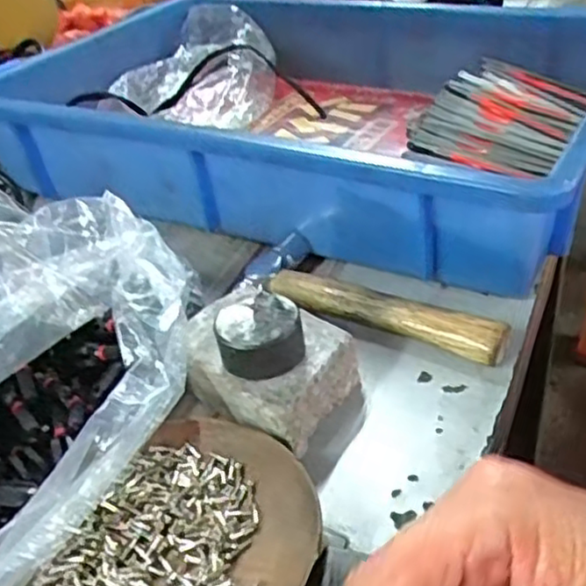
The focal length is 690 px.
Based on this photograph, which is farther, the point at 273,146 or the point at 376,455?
the point at 273,146

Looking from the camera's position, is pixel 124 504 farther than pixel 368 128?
No

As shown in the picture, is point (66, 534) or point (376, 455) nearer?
point (66, 534)

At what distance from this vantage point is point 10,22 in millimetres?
679

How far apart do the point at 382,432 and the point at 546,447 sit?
927 mm

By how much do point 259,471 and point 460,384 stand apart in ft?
0.355

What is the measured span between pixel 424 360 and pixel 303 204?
0.388ft

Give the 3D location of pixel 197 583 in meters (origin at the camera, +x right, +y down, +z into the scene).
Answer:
(-0.034, 0.104, 0.246)

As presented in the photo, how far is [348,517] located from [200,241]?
23.4cm

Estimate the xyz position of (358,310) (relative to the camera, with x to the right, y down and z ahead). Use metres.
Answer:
(0.034, 0.009, 0.361)

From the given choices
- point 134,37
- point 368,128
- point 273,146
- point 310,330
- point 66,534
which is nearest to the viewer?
point 66,534

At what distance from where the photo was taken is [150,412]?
0.286 metres

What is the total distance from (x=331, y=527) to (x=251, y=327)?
0.090m

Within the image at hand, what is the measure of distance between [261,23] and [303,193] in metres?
0.335

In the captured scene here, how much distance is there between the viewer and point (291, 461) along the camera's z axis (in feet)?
0.912

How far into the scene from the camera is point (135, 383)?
29.7 centimetres

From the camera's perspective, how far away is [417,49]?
59.8cm

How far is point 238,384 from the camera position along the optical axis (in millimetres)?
304

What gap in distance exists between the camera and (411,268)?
39.4 centimetres

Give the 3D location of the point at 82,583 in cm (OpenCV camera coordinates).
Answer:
(-7.4, 10.3, 24.7)

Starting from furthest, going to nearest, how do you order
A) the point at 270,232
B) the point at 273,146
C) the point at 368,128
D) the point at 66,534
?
the point at 368,128
the point at 270,232
the point at 273,146
the point at 66,534

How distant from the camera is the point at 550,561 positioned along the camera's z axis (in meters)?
0.161

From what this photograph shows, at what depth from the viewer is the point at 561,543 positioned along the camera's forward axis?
0.162 m
